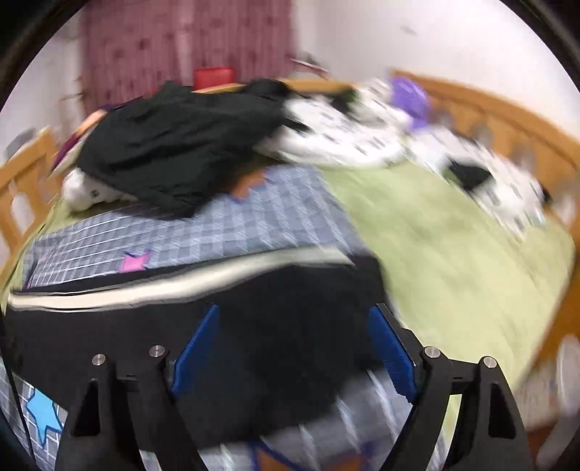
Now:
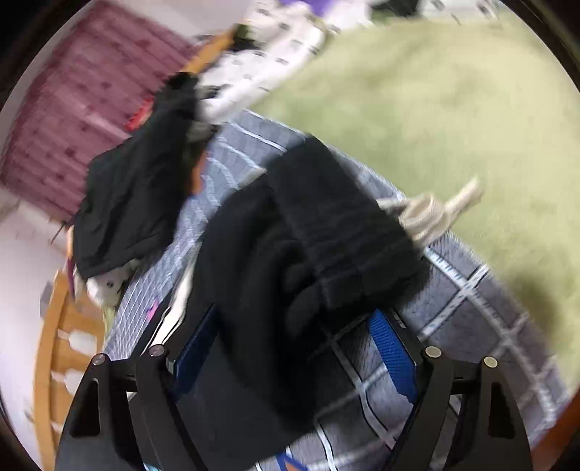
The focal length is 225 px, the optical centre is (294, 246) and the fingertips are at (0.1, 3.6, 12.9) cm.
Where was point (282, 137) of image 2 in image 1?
[346, 232]
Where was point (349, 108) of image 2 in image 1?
[394, 242]
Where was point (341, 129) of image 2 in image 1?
[383, 254]
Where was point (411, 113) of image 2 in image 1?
[427, 278]
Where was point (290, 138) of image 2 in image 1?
[354, 240]
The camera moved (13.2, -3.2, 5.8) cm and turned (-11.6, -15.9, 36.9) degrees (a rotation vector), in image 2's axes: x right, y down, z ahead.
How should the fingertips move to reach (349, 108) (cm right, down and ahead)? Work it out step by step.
Match in image 1: (394, 242)
Lens distortion: large, but it has little effect on this depth
Without the rotation = (394, 242) rotated by (11.6, 15.9, -36.9) degrees = (440, 96)
Parallax in x = 440 − 349 = 91 px
Pixels from centre = 440 − 294 = 146 px
Depth = (focal length × move right − pixels from centre × move ahead) ÷ parallax = (225 × 13.2 − 146 × 5.8) ÷ 91 = (2970 − 846.8) ÷ 91 = 2123.2 ÷ 91 = 23.3 cm
Right of the camera ≈ 6.8 cm
Down from the camera ≈ -17.0 cm
From the fingertips = (right, down, depth) − fingertips = (6.8, -17.0, 23.3) − (0.1, 3.6, 12.9) = (6.7, -20.6, 10.4) cm
Would closing now pinch that exact spot? no
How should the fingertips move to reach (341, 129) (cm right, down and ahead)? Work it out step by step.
Match in image 1: (383, 254)
Lens distortion: large, but it has little effect on this depth
Without the rotation = (383, 254) rotated by (11.6, 15.9, -36.9) degrees = (435, 119)
Parallax in x = 435 − 341 = 94 px
Pixels from centre = 435 − 294 = 141 px
Depth = (focal length × move right − pixels from centre × move ahead) ÷ parallax = (225 × 13.2 − 141 × 5.8) ÷ 94 = (2970 − 817.8) ÷ 94 = 2152.2 ÷ 94 = 22.9 cm
Right of the camera ≈ 5.4 cm
Down from the camera ≈ -13.5 cm
From the fingertips = (right, down, depth) − fingertips = (5.4, -13.5, 22.9) − (0.1, 3.6, 12.9) = (5.3, -17.1, 10.0) cm
Would closing now pinch that exact spot? no
